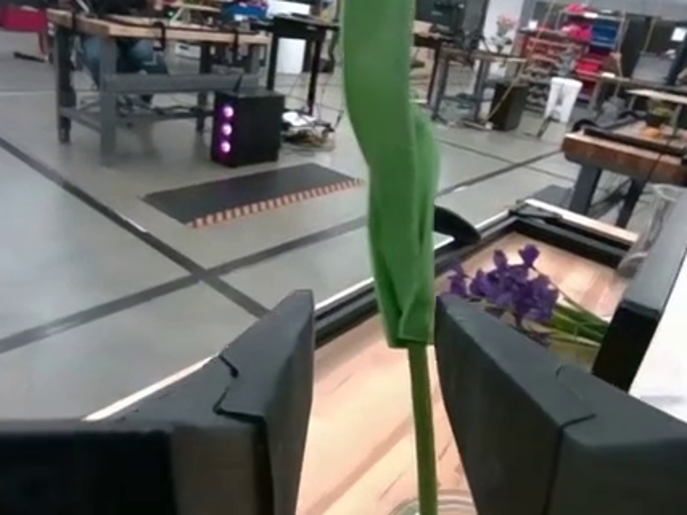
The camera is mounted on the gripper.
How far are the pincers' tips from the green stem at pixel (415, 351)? Roughly 1.0 cm
